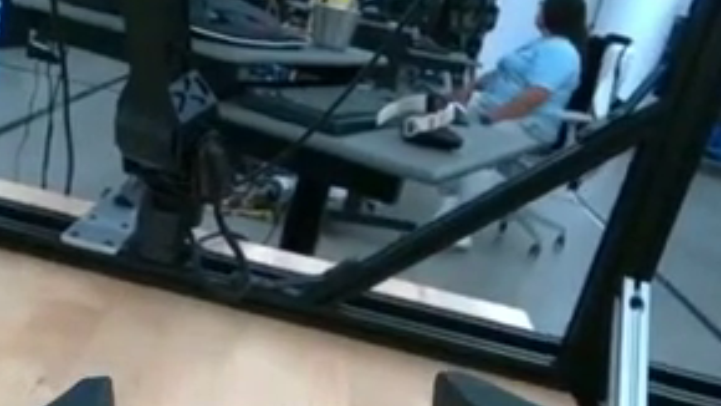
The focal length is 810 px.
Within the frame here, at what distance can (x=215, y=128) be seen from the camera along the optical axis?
0.66m

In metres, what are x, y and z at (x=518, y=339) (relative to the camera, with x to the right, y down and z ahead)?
(0.132, 0.119, 0.730)

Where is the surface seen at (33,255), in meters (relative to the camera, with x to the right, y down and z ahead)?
(-0.278, 0.043, 0.647)

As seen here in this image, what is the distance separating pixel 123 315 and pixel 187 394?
0.11 meters

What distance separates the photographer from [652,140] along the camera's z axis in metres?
0.64

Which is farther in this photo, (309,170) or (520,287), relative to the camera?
(520,287)

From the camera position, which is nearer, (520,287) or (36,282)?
(36,282)

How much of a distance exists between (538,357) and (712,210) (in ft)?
18.11

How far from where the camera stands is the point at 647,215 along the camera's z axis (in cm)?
65.2

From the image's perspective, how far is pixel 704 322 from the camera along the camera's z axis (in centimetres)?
371.8

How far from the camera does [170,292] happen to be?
655 mm

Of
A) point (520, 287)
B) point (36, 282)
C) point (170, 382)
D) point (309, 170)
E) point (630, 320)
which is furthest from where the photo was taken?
point (520, 287)

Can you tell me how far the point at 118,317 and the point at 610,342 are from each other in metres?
0.38

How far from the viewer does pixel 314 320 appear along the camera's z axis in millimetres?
671

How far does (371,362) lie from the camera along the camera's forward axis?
2.098 feet

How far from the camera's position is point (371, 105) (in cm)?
130.0

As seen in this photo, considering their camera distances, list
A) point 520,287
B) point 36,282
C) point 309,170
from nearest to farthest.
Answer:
1. point 36,282
2. point 309,170
3. point 520,287

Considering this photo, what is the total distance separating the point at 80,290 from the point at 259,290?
0.15m

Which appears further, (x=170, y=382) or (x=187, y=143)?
(x=187, y=143)

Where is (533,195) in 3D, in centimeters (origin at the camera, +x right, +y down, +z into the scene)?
(12.5, -0.4, 64.7)

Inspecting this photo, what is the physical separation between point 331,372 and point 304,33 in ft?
3.33

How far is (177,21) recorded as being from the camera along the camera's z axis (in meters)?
0.59

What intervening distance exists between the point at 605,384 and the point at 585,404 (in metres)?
0.02
